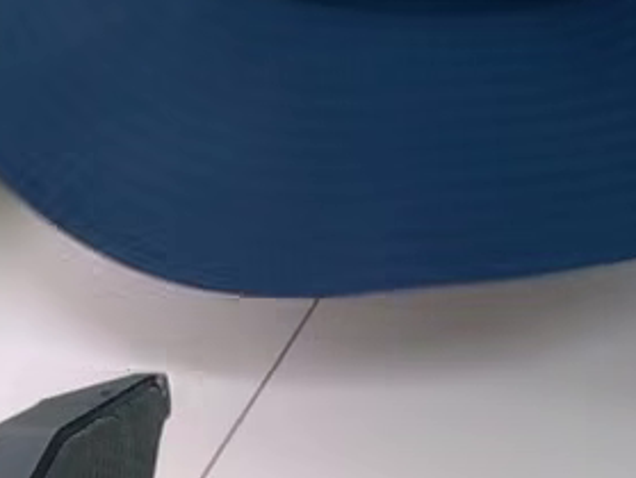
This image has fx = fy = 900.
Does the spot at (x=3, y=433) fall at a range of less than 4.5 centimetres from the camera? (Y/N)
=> N.
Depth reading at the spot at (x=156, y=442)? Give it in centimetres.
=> I'd say 10.0 centimetres.
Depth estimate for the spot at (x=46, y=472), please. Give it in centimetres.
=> The depth is 7.1 centimetres.
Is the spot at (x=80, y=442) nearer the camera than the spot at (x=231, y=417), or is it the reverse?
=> The closer one is the spot at (x=80, y=442).
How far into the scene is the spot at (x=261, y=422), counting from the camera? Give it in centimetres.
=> It's 35.3 centimetres away.
